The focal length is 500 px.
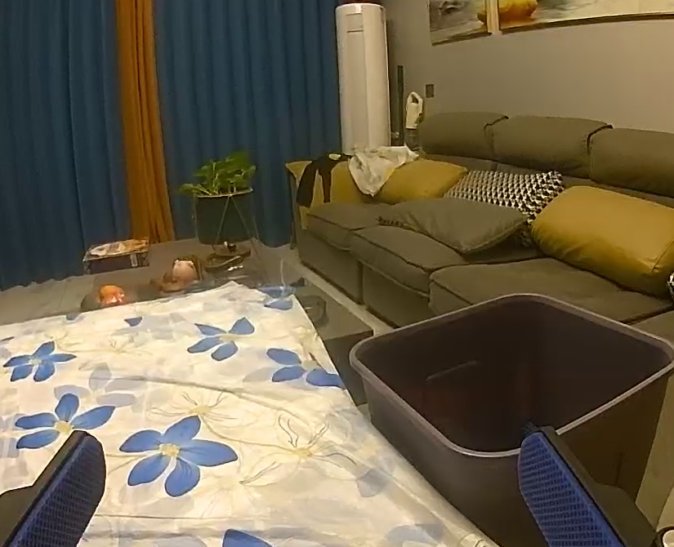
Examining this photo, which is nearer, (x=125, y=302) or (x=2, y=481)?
(x=2, y=481)

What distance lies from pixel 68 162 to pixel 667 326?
3243mm

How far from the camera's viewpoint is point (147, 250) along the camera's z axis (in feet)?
6.080

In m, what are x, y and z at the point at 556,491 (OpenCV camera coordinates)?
(0.045, 0.043, 0.087)

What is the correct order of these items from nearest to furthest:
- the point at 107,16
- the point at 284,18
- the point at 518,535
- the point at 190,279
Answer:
the point at 518,535, the point at 190,279, the point at 107,16, the point at 284,18

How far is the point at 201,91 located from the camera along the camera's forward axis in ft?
10.253

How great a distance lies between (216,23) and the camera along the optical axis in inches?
119.69

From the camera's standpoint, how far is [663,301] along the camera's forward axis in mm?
1331

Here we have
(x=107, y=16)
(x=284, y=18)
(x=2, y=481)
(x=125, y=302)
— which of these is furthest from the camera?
(x=284, y=18)

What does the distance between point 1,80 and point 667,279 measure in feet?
11.819

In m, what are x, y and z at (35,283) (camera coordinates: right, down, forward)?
(-1.982, 0.047, 2.911)

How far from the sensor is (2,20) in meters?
2.429

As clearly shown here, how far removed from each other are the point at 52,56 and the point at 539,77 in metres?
2.879

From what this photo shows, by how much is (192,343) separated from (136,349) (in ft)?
0.230

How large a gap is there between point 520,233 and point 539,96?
908 millimetres

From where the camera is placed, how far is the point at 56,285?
9.371ft

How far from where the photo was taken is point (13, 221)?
9.132 feet

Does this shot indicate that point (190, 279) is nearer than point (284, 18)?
Yes

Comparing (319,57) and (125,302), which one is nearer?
(125,302)

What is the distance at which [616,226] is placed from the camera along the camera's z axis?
4.980 feet

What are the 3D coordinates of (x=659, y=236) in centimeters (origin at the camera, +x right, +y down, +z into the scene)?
(103.1, -13.0, 137.3)

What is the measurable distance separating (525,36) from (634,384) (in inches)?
95.22

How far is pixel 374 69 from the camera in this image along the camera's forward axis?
10.597 ft
